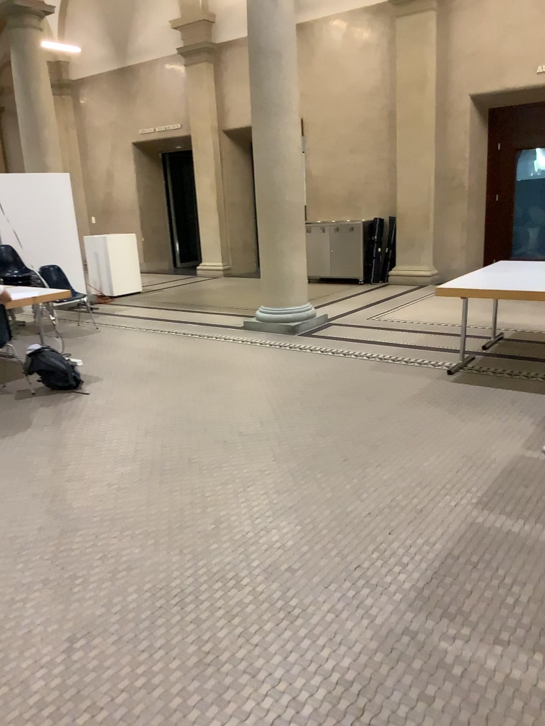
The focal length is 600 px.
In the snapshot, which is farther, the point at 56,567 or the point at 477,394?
the point at 477,394

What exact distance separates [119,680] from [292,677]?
1.84 feet

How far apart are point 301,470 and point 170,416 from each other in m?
1.28

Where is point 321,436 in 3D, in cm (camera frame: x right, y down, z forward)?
(31, 52, 381)

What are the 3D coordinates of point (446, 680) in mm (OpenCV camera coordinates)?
(545, 1018, 1882)

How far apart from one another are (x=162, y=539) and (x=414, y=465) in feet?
4.74

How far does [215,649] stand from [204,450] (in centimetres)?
170

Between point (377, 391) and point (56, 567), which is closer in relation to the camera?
point (56, 567)

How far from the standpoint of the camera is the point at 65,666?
2027mm

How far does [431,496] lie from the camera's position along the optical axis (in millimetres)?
2994

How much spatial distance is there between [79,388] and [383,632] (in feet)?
11.7

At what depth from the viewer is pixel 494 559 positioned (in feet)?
8.07

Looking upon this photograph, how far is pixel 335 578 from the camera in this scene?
2402 mm

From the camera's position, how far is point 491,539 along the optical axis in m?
2.60

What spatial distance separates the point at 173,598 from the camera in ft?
7.66

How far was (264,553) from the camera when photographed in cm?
260

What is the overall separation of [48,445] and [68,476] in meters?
0.55

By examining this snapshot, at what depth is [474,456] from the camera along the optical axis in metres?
3.40

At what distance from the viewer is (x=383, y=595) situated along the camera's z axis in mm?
2283

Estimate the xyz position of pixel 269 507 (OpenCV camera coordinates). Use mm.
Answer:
(-8, 756, 2984)
